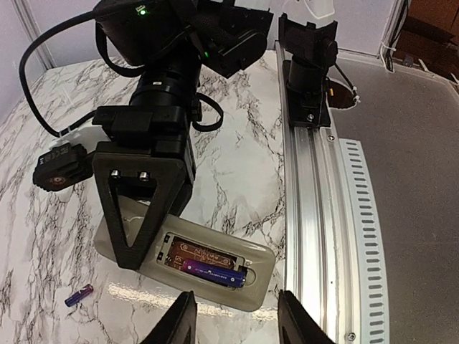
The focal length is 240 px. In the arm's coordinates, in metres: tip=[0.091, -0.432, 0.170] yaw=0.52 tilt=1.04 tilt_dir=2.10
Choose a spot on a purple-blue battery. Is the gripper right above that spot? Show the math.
Purple-blue battery: pixel (228, 277)
Spot straight below the gripper: (238, 311)
Gap right in the image ≈ -0.005 m
Gap up in the image ≈ 0.021 m
Image right, in the arm's axes = (cos(yaw), sin(yaw)) = (cos(0.52), sin(0.52)) = (0.868, 0.497)
Image up, in the arm's axes = (-sin(yaw), cos(yaw)) = (-0.497, 0.868)
Move = gap right × image right + gap up × image up = -0.005 × (0.868, 0.497) + 0.021 × (-0.497, 0.868) = (-0.015, 0.016) m
New position = tip + move = (0.091, -0.432) + (-0.015, 0.016) = (0.076, -0.416) m
Length of the move = √((-0.015)² + 0.016²) = 0.022 m
Lined up (within 0.02 m)? 0.022 ≥ 0.02, so no
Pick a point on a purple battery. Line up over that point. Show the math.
Purple battery: pixel (88, 289)
Spot straight below the gripper: (238, 311)
Gap right in the image ≈ -0.176 m
Gap up in the image ≈ 0.015 m
Image right, in the arm's axes = (cos(yaw), sin(yaw)) = (cos(0.52), sin(0.52)) = (0.868, 0.497)
Image up, in the arm's axes = (-sin(yaw), cos(yaw)) = (-0.497, 0.868)
Move = gap right × image right + gap up × image up = -0.176 × (0.868, 0.497) + 0.015 × (-0.497, 0.868) = (-0.160, -0.074) m
New position = tip + move = (0.091, -0.432) + (-0.160, -0.074) = (-0.069, -0.506) m
Length of the move = √((-0.160)² + (-0.074)²) = 0.176 m
Lined up to begin with (within 0.02 m)? 0.176 ≥ 0.02, so no
